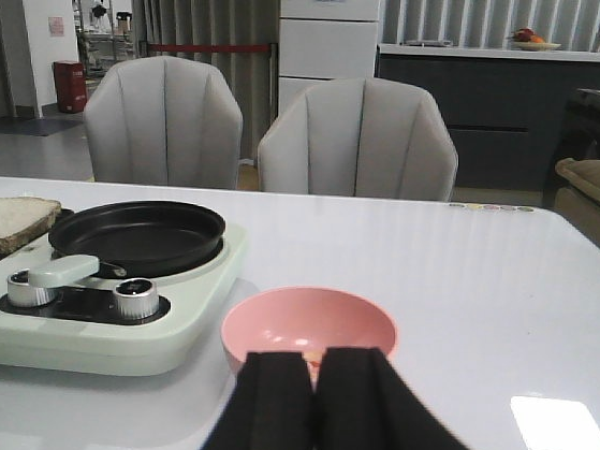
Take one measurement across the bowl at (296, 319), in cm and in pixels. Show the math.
True size ~ 12.9 cm
Opposite edges: (221, 333), (396, 333)
Apparent size = 396 - 221 = 175 px
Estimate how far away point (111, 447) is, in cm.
35.7
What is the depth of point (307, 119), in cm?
132.2
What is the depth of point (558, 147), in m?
2.087
